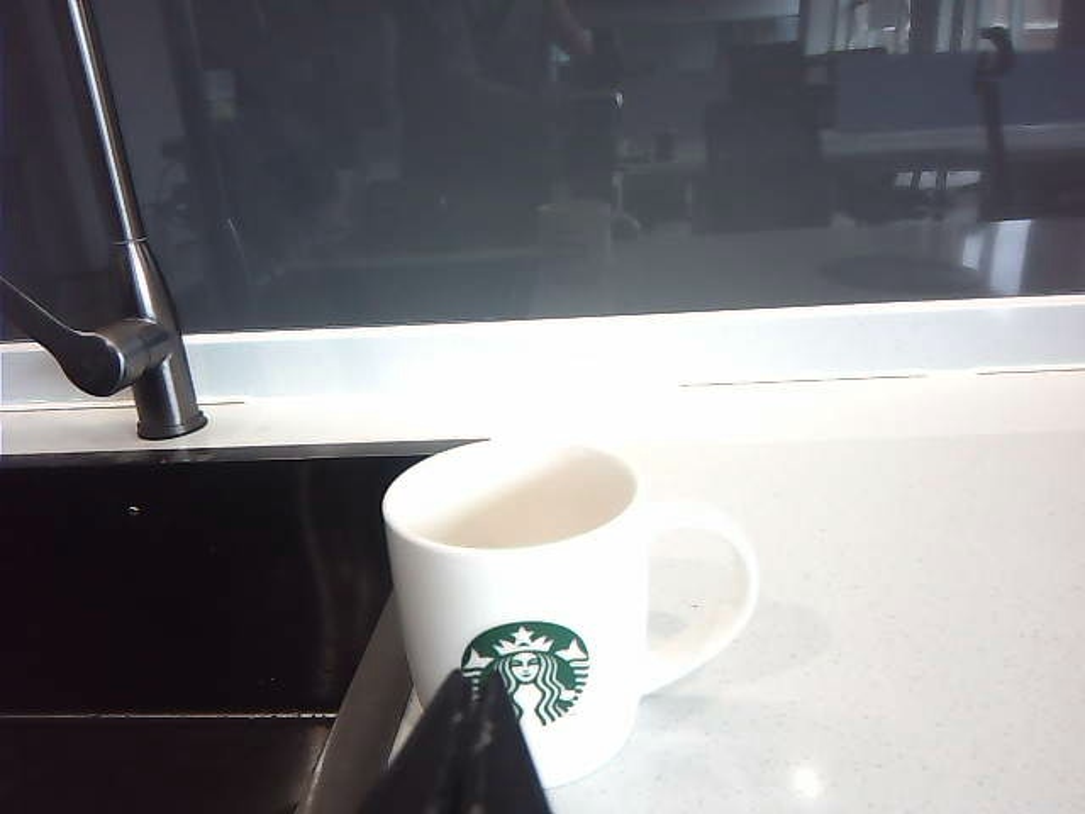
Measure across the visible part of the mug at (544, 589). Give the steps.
Physical size ≈ 12.2 cm
Opposite edges: (390, 486), (677, 679)
Size in the image = √((677 - 390)² + (679 - 486)²) = 346 px
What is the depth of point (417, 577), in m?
0.234
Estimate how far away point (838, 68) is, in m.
0.548
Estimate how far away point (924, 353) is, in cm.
59.4
